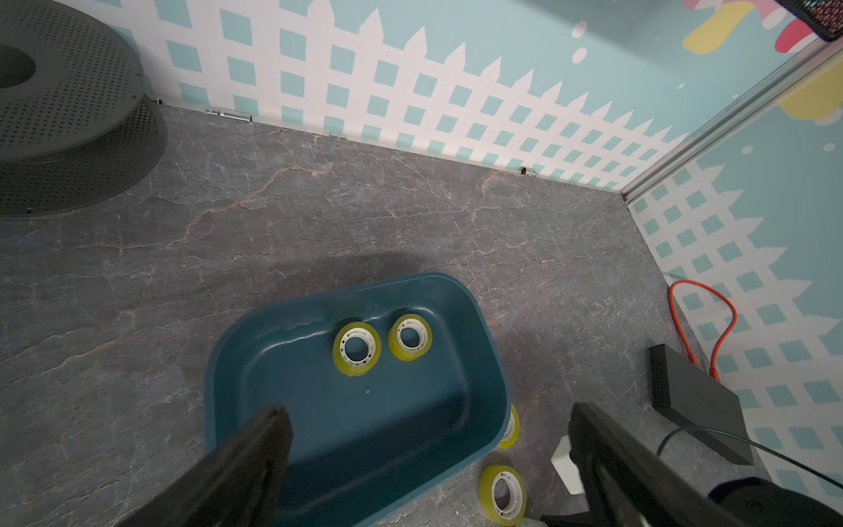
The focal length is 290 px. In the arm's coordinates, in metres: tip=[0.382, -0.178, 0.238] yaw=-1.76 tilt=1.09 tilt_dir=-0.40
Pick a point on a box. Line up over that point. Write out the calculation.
Box: pixel (227, 365)
Going straight down, the gripper lands at: (336, 448)
Gap right in the image ≈ -0.098 m
Gap up in the image ≈ 0.051 m
Image right, in the arm's axes = (cos(yaw), sin(yaw)) = (cos(-1.76), sin(-1.76)) = (-0.188, -0.982)
Image up, in the arm's axes = (-sin(yaw), cos(yaw)) = (0.982, -0.188)
Move = gap right × image right + gap up × image up = -0.098 × (-0.188, -0.982) + 0.051 × (0.982, -0.188) = (0.069, 0.087) m
New position = tip + move = (0.382, -0.178) + (0.069, 0.087) = (0.451, -0.091) m
Distance to move = √(0.069² + 0.087²) = 0.111 m
Already lined up (within 0.02 m)? 0.111 ≥ 0.02, so no
